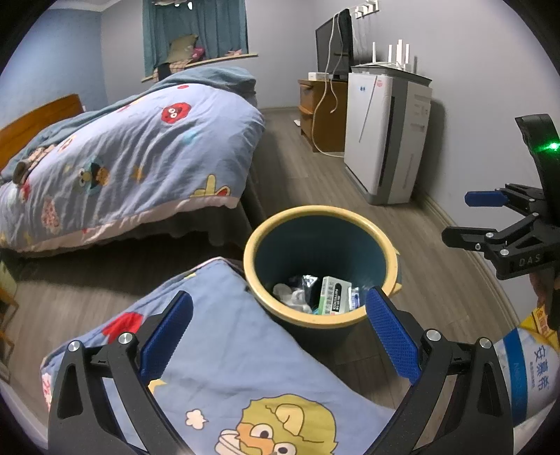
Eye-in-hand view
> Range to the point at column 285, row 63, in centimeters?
Approx. 216.0 cm
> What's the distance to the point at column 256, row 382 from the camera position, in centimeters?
Approx. 22.2 cm
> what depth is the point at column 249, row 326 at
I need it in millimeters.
Approx. 284 mm
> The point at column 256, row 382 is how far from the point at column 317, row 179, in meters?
Approx. 0.999 m
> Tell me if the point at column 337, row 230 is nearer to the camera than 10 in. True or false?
False
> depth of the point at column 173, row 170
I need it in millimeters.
Approx. 389 mm
